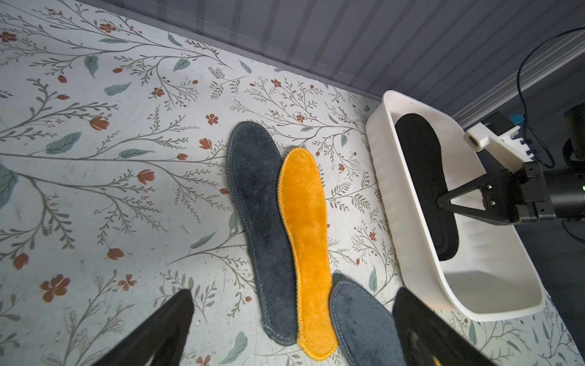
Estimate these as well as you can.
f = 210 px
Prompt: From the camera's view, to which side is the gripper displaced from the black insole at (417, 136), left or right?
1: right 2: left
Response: 2: left

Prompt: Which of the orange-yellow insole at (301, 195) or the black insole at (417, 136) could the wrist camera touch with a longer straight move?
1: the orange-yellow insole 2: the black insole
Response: 2: the black insole

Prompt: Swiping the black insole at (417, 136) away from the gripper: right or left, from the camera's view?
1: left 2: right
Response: 2: right

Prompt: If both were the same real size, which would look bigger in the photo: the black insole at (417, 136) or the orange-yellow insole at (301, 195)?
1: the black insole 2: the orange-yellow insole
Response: 2: the orange-yellow insole

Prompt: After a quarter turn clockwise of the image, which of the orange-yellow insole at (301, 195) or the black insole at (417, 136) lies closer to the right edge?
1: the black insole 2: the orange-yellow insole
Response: 1: the black insole

